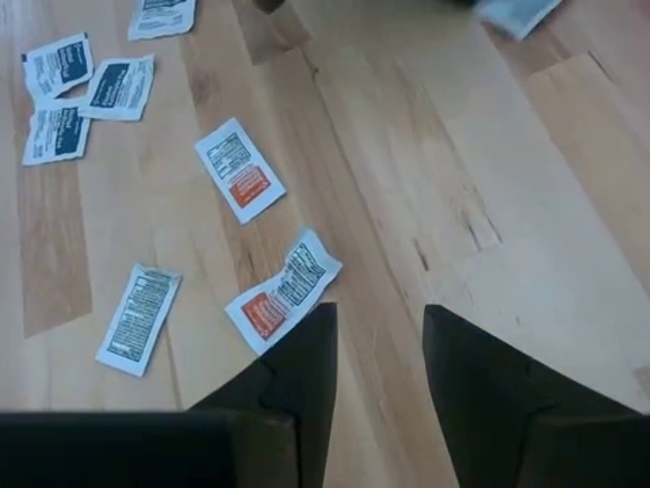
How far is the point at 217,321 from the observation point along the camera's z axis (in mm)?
229

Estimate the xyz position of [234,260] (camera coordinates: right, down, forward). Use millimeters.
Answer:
(-48, 9, 237)

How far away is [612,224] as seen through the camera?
19.3 centimetres

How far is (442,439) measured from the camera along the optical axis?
18.4 cm

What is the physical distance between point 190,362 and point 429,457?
124 millimetres

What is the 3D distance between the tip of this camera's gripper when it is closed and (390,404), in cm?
10.1

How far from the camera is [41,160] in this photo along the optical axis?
299mm

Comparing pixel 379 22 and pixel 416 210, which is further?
pixel 379 22

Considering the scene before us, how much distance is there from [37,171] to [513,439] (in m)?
0.330

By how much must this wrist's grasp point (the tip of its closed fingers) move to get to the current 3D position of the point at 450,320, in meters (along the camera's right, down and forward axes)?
(0.013, -0.002, -0.015)

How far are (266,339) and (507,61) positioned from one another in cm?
19.3

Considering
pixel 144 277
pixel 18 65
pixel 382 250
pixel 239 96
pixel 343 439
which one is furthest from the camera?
pixel 18 65

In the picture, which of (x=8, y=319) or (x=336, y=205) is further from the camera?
(x=8, y=319)

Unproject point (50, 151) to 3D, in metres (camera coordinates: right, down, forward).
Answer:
(-0.184, -0.062, 0.300)

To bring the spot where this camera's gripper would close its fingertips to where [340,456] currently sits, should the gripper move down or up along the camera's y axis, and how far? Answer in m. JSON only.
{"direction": "down", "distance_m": 0.075}

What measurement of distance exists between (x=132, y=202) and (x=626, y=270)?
26.3 cm

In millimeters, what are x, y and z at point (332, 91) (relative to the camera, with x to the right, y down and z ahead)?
(5, -89, 255)

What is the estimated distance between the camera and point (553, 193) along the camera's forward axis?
0.669 ft

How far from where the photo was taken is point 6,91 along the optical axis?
33.2 centimetres

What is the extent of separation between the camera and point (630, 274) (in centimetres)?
18.4

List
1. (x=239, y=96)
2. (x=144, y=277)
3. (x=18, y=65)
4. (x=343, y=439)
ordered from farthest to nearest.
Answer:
(x=18, y=65), (x=239, y=96), (x=144, y=277), (x=343, y=439)

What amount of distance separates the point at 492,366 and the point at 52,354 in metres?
0.257

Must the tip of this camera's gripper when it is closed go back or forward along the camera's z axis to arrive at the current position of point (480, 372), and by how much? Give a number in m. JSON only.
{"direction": "back", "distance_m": 0.038}

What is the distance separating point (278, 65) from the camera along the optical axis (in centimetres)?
27.1

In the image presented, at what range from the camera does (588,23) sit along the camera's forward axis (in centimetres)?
22.6

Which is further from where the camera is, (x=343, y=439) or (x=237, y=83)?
(x=237, y=83)

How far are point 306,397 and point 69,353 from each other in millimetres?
233
